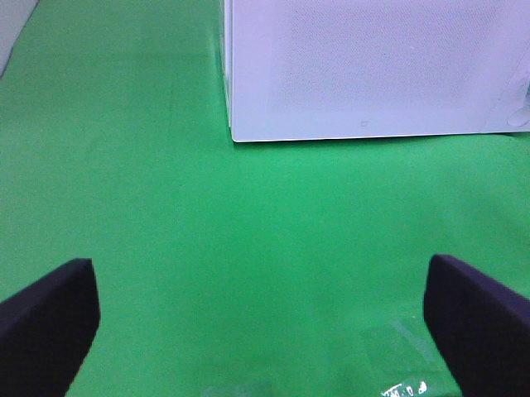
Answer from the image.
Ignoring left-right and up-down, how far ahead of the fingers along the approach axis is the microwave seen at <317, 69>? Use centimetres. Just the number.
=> 36.1
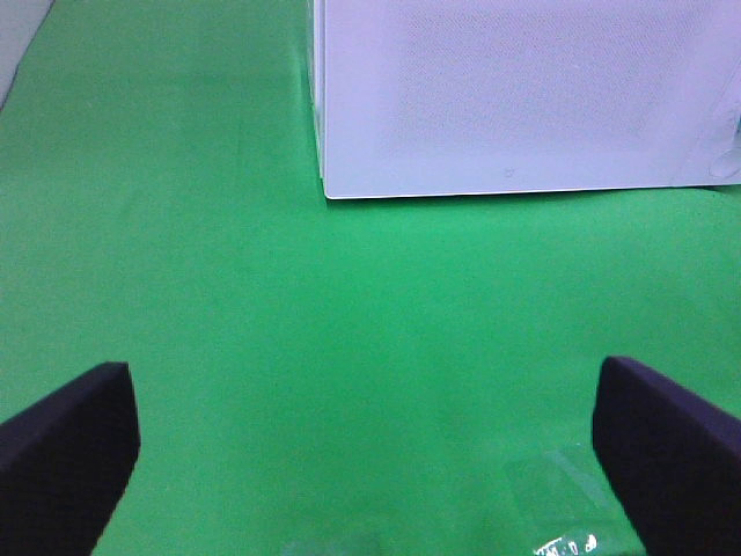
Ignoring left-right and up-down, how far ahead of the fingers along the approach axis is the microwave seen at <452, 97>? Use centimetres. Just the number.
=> 36.2
